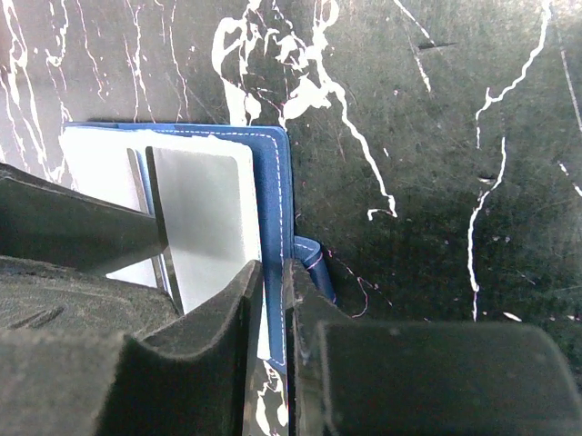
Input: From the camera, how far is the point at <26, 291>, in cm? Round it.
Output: 11 cm
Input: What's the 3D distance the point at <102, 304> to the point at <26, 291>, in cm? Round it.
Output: 2 cm
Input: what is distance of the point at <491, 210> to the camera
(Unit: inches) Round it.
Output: 4 in
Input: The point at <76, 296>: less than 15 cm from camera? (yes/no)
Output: yes
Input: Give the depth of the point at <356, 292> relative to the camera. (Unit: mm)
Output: 142 mm
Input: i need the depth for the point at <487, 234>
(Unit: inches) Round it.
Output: 4 in
